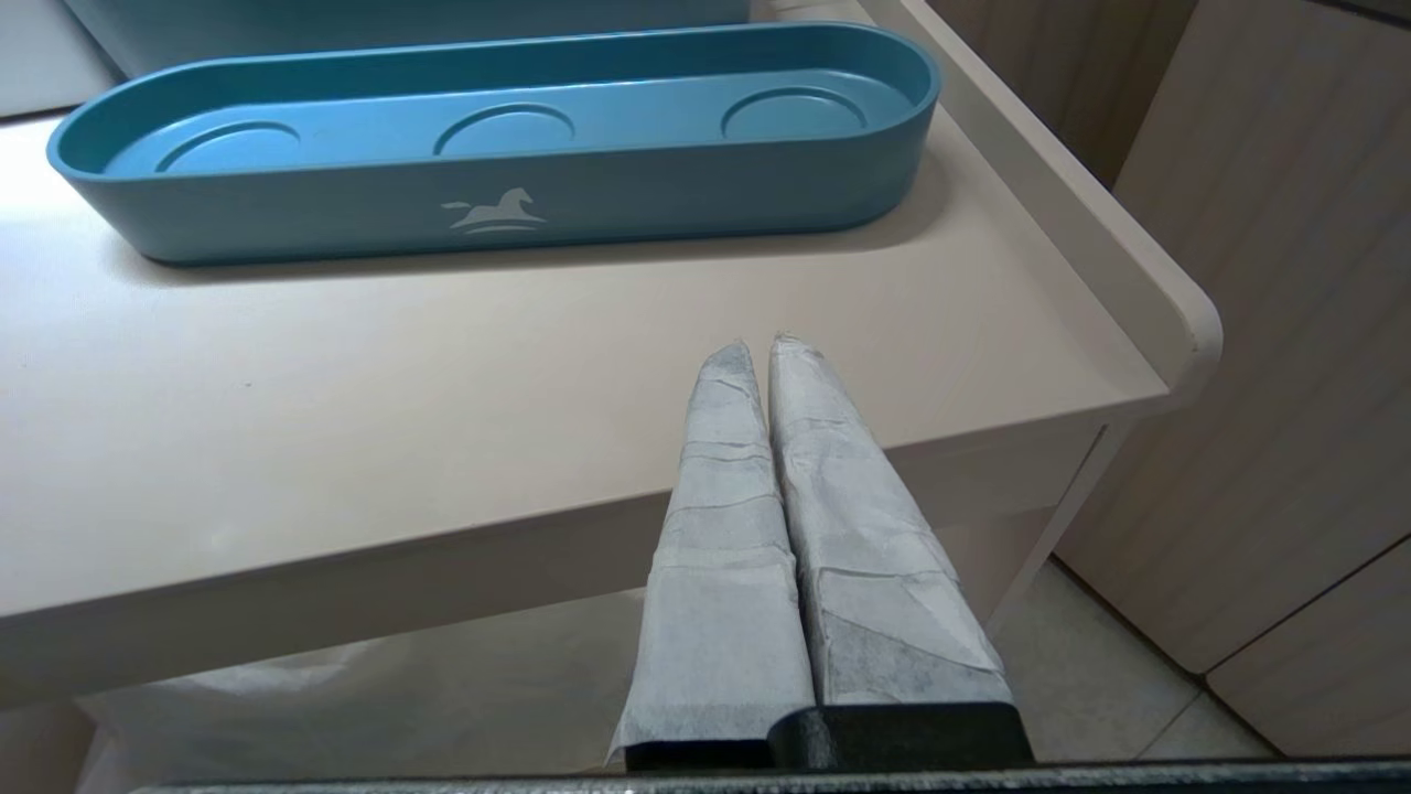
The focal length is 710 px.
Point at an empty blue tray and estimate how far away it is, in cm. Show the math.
Pixel: (332, 210)
Opposite edges: (54, 168), (930, 120)
Apparent span = sqrt((930 - 54)^2 + (168 - 120)^2) = 877 px
Actual span: about 36.2 cm
Distance = focal length * actual span / apparent span = 710 * 36.2 / 877 = 29.3 cm
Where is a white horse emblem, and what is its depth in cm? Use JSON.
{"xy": [495, 216], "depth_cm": 30.1}
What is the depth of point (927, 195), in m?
0.323
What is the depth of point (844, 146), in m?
0.278
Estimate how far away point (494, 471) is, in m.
0.242
